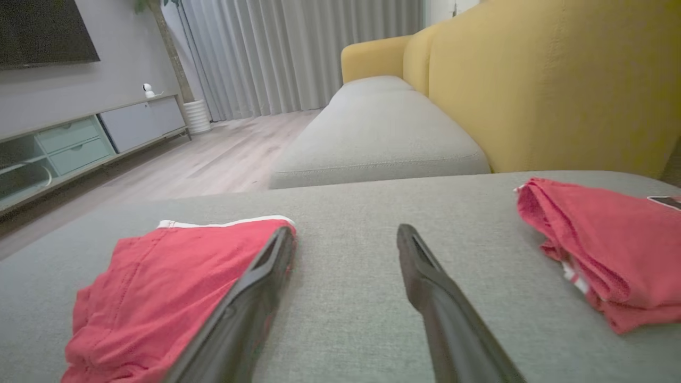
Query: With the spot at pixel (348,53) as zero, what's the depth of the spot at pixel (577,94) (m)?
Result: -2.22 m
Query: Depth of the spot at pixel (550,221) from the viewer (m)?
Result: 0.22 m
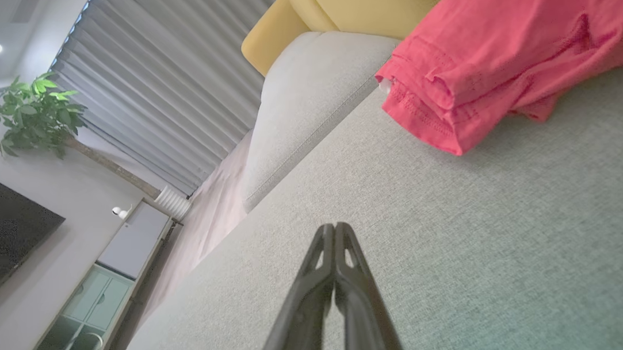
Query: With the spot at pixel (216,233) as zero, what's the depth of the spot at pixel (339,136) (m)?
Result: -1.65 m
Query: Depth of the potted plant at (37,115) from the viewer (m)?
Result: 2.89 m
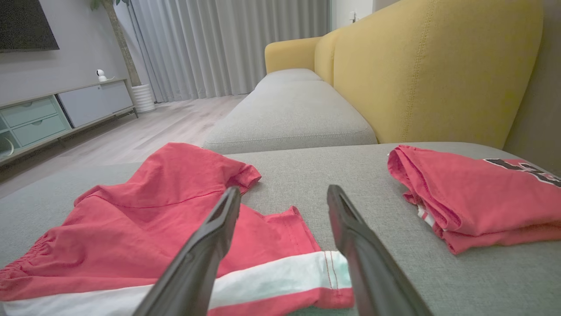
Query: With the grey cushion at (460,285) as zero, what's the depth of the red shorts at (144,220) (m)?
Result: 0.07 m
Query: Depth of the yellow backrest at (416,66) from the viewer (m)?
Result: 0.50 m
